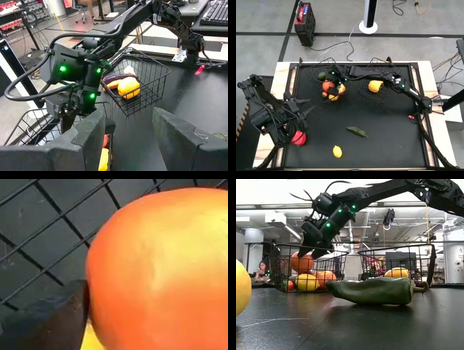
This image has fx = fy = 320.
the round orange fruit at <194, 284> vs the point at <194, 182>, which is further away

The point at <194, 182>

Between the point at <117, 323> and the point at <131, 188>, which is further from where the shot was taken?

The point at <131, 188>

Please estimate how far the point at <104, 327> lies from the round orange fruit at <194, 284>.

3cm

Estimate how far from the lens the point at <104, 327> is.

10cm

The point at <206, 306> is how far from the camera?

8cm

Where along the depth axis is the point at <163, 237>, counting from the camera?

8cm

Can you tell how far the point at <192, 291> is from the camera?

8cm

